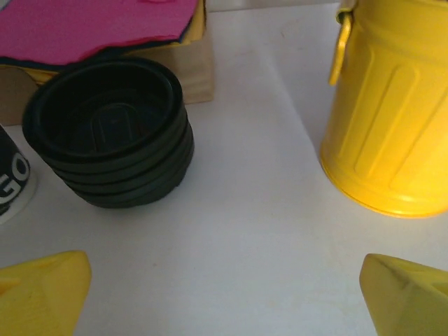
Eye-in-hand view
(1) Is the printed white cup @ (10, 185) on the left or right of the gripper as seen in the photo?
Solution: Left!
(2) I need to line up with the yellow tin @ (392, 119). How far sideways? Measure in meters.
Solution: Should be 0.075 meters right.
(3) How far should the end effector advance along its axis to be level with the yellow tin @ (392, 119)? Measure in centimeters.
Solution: About 5.2 centimeters.
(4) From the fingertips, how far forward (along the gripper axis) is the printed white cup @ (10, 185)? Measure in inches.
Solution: I'd say 3.5 inches.
